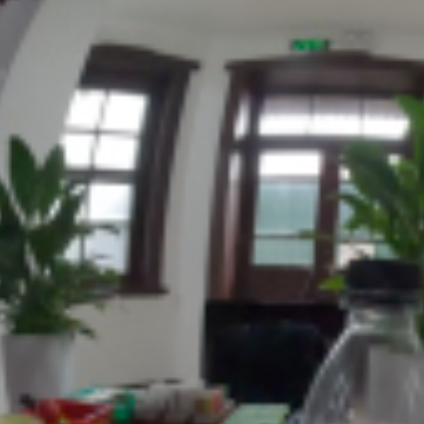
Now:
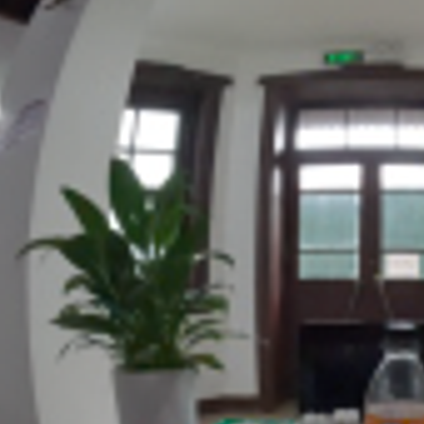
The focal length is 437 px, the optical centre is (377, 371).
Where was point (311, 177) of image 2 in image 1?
[272, 162]
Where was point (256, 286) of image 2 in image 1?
[208, 270]
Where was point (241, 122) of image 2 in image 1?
[206, 106]
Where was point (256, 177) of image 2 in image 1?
[216, 161]
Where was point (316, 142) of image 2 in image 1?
[279, 128]
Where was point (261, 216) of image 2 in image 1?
[217, 201]
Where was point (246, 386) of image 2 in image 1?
[191, 370]
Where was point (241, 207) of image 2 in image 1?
[199, 190]
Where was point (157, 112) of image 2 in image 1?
[125, 95]
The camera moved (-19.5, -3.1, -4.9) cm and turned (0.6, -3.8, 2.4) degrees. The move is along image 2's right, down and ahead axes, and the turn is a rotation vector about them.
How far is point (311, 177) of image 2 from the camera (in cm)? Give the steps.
Match in image 1: (272, 162)
Lens distortion: too large to triangulate
Estimated depth ≈ 368.7 cm
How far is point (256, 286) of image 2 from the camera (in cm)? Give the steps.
Match in image 1: (208, 270)
Lens distortion: too large to triangulate
Estimated depth ≈ 349.2 cm
